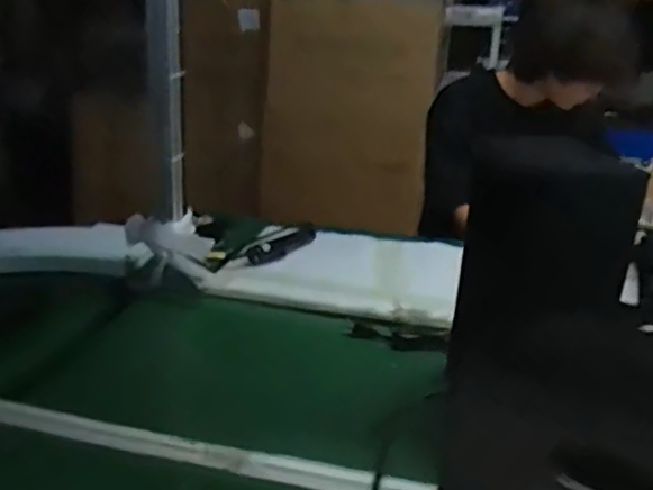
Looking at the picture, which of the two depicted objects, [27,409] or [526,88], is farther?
[526,88]

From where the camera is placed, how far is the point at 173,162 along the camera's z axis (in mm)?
1166

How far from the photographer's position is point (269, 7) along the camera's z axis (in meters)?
2.33

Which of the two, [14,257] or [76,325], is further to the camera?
[14,257]

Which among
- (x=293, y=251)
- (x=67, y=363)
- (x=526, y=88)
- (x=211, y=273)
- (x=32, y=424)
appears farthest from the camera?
(x=526, y=88)

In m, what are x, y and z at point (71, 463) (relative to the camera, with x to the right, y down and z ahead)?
(-0.303, 0.260, 0.802)

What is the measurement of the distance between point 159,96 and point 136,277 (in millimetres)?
418

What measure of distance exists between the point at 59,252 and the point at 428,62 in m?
1.50

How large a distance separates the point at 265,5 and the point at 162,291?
4.806 ft

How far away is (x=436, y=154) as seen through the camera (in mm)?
1690

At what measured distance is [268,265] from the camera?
133.3cm

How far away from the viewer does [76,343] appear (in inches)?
41.03

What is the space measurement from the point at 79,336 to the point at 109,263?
0.35 metres

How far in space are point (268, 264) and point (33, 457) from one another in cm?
61.3

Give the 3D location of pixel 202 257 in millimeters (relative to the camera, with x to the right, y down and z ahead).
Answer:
(-228, 24, 1261)

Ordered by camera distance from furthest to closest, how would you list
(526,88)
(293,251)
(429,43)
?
(429,43), (526,88), (293,251)

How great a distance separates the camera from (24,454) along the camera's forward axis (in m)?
0.83

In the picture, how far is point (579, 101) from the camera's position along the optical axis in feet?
5.11

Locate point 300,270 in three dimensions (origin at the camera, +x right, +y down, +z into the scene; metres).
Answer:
(-0.051, 0.049, 1.344)

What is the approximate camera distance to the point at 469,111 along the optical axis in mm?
1662

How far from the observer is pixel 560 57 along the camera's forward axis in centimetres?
152.2

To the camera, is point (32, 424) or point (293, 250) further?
point (293, 250)

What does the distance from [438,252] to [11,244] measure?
2.926ft
